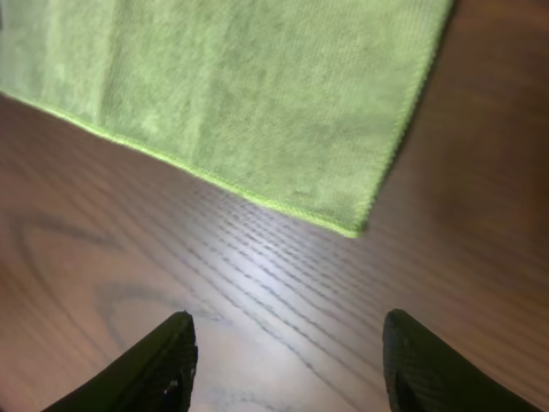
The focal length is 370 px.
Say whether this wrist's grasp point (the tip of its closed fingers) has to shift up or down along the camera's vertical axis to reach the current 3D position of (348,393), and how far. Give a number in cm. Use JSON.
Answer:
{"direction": "down", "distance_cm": 5.3}

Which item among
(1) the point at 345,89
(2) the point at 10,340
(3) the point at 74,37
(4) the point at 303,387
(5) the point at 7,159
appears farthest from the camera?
(2) the point at 10,340

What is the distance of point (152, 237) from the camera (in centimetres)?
21.3

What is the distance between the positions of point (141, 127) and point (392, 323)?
0.563 feet

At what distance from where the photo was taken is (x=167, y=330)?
0.081m

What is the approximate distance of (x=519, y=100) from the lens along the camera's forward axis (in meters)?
0.130

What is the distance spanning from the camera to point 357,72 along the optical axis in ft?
0.500

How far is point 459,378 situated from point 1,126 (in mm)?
311

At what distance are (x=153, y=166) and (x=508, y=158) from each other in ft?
0.556

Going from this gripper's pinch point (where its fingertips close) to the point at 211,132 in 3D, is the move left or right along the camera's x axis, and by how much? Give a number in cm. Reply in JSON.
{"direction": "left", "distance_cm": 3.4}

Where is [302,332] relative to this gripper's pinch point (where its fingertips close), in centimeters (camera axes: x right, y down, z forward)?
(1.1, 2.7, 8.4)

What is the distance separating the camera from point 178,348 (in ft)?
0.269

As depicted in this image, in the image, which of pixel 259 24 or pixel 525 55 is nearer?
pixel 525 55

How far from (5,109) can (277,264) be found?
22.3 centimetres

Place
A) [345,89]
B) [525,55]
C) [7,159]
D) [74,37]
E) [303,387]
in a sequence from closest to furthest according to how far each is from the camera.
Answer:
[525,55] → [345,89] → [303,387] → [74,37] → [7,159]

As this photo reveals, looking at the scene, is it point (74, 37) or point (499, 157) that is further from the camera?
point (74, 37)

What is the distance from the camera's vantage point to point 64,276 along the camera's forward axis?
253 millimetres

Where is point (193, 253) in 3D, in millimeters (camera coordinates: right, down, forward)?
(-43, 26, 202)

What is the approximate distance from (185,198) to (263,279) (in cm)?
6.0

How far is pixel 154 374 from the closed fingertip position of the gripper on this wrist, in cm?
3.6

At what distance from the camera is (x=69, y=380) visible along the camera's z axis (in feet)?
0.869

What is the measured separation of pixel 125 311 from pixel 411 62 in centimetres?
20.9

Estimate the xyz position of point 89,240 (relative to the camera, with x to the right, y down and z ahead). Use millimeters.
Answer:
(-117, 22, 237)

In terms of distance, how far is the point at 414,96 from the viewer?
5.68 inches

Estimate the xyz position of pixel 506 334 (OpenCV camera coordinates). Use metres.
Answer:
(0.090, 0.050, 0.141)

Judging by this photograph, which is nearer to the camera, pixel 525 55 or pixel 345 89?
pixel 525 55

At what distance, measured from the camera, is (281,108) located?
0.554 ft
